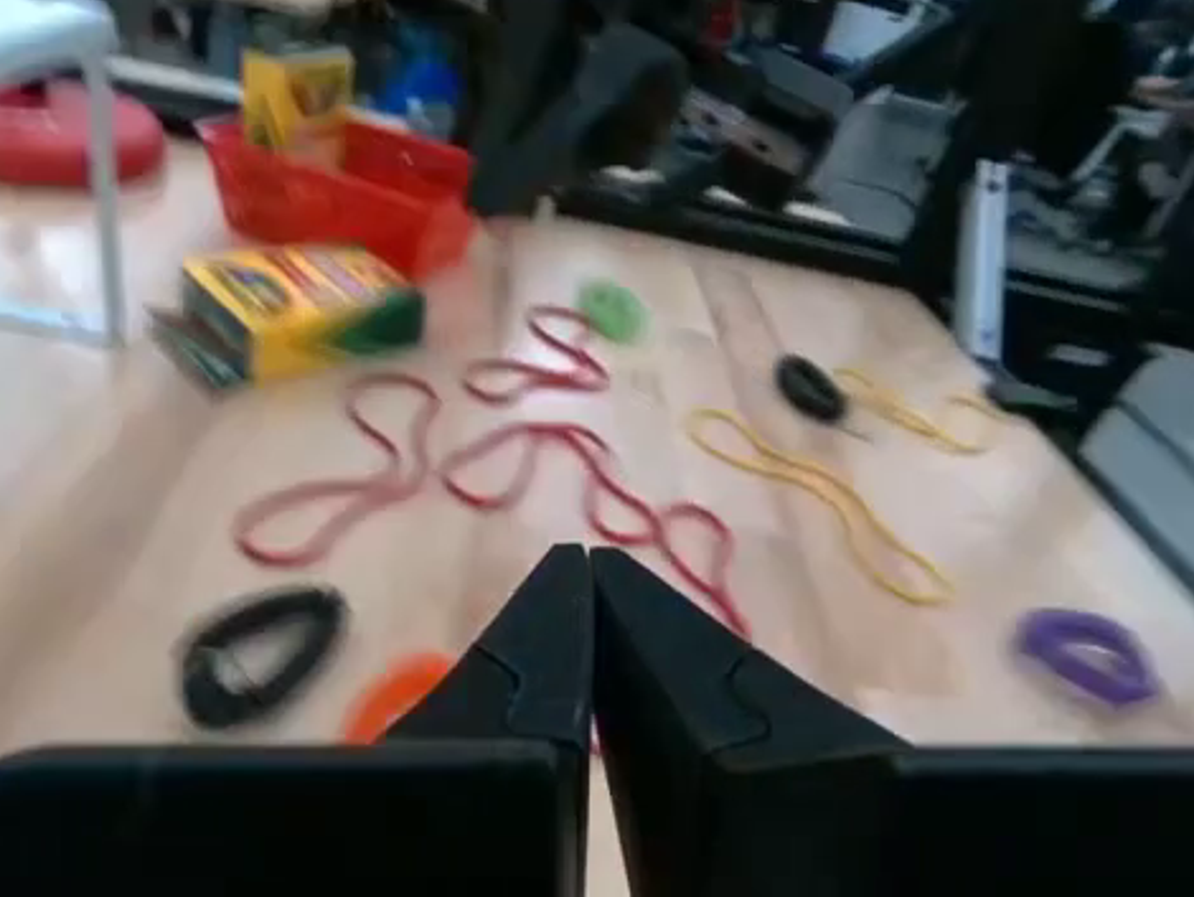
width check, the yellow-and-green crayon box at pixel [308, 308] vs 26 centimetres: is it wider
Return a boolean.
false
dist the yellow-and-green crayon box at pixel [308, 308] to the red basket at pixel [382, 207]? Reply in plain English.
Measured point to point, the yellow-and-green crayon box at pixel [308, 308] and the red basket at pixel [382, 207] are 9.2 centimetres apart.
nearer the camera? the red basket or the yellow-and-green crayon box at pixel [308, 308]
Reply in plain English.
Of the red basket and the yellow-and-green crayon box at pixel [308, 308], nearest the camera position is the yellow-and-green crayon box.
